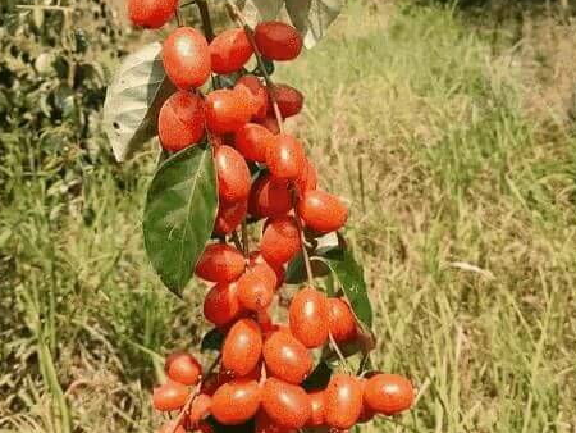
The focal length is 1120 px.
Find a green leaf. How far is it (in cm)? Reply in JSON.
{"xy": [181, 214], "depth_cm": 50.6}
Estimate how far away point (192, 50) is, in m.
0.49
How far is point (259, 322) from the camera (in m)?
0.54
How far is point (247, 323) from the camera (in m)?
0.53
